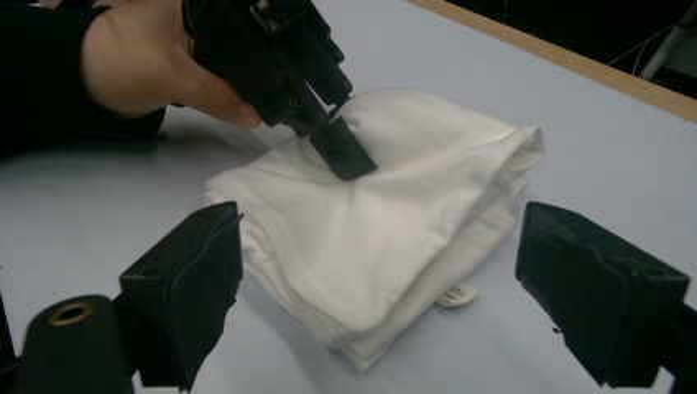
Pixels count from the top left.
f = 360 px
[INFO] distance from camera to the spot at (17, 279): 8 in
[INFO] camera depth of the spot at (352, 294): 7 in
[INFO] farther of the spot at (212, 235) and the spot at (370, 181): The spot at (370, 181)
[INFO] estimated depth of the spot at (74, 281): 8 in
